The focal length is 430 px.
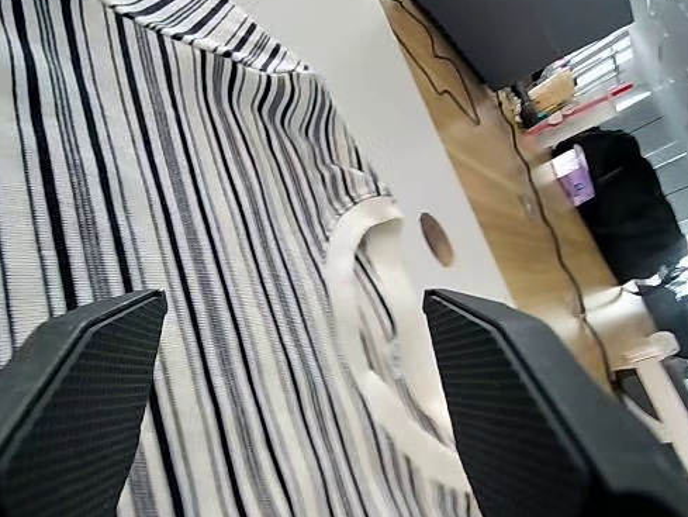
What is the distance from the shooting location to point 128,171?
144mm

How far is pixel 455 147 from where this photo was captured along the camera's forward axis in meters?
0.50

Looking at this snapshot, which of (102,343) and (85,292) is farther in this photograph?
(85,292)

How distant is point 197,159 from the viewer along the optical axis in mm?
171

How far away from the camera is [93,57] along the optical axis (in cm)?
15.3

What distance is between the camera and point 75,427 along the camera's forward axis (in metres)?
0.06

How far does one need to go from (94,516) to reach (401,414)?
15.6 cm

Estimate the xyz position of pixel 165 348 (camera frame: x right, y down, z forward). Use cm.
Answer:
(-5.5, 2.8, 12.6)

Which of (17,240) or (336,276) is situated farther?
(336,276)

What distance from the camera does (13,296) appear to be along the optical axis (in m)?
0.10

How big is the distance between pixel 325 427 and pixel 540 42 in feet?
2.69

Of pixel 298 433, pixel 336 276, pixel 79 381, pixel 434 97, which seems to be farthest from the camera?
pixel 434 97

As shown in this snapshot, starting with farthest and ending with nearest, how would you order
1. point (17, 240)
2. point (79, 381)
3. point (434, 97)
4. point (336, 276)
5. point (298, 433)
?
point (434, 97)
point (336, 276)
point (298, 433)
point (17, 240)
point (79, 381)

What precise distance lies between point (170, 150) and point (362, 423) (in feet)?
0.45

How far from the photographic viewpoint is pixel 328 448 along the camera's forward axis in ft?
0.52

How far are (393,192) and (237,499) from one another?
0.760 ft

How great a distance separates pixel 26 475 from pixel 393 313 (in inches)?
7.83

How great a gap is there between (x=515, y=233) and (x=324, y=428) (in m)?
0.46

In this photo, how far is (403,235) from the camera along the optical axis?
0.29m

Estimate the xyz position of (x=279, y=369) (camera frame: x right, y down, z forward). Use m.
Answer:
(-0.024, 0.042, 0.157)

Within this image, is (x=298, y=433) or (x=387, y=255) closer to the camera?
(x=298, y=433)

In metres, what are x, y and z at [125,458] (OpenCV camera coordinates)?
(-0.041, 0.038, 0.076)

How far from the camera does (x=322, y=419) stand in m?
0.16
